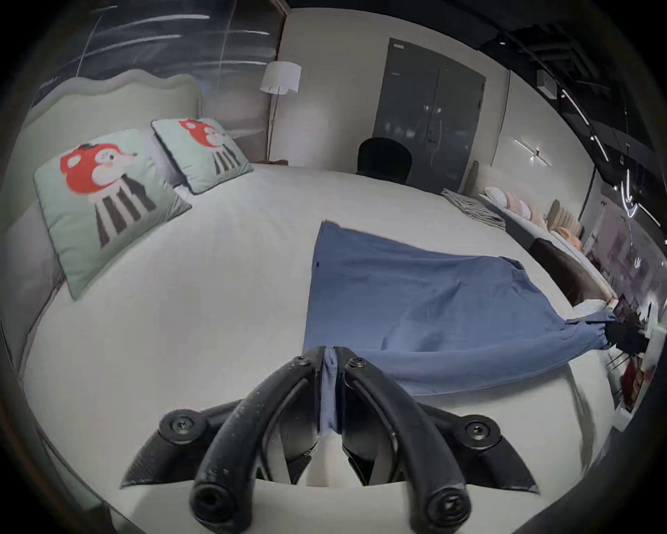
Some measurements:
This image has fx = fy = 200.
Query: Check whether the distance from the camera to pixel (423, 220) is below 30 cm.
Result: no
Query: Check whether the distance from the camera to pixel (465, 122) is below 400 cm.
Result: yes
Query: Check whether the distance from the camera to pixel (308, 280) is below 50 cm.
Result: yes
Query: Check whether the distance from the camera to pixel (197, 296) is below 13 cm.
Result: no
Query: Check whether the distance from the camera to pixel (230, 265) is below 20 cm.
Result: no
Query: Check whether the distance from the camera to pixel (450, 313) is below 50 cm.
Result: yes
